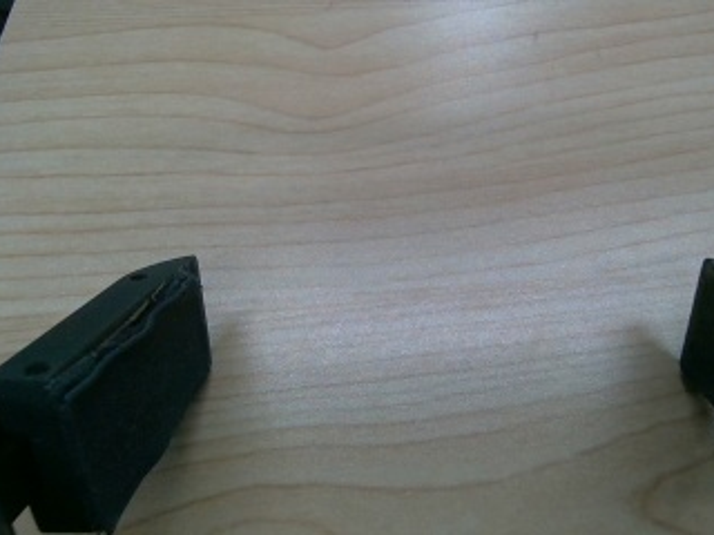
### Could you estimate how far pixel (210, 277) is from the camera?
About 149 millimetres from the camera.

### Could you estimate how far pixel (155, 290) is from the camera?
About 85 millimetres from the camera.

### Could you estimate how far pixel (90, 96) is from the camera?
About 186 millimetres from the camera.

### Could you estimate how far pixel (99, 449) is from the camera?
About 71 millimetres from the camera.

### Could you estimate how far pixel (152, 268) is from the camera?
About 95 millimetres from the camera.

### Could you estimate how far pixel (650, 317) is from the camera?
About 131 millimetres from the camera.

